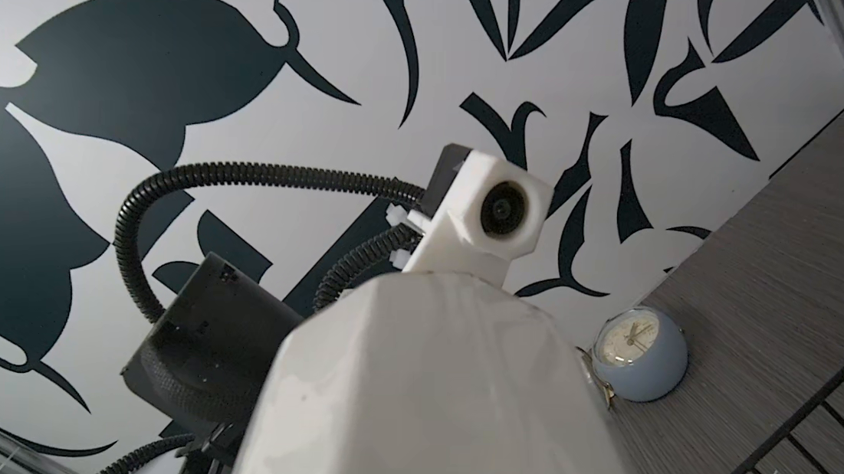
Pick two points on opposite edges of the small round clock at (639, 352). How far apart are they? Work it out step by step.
Physical size ≈ 8.8 cm
Edge pixels: (608, 321), (674, 387)
Size in pixels = sqrt((674 - 608)^2 + (387 - 321)^2) = 93 px
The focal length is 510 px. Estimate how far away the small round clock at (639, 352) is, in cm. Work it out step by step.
Depth = focal length * physical size / size in pixels = 510 * 8.8 / 93 = 48.3 cm
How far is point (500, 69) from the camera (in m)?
0.551
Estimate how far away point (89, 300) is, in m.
0.573
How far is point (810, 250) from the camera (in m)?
0.477
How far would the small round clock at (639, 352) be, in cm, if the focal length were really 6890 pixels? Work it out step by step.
Depth = focal length * physical size / size in pixels = 6890 * 8.8 / 93 = 652.0 cm
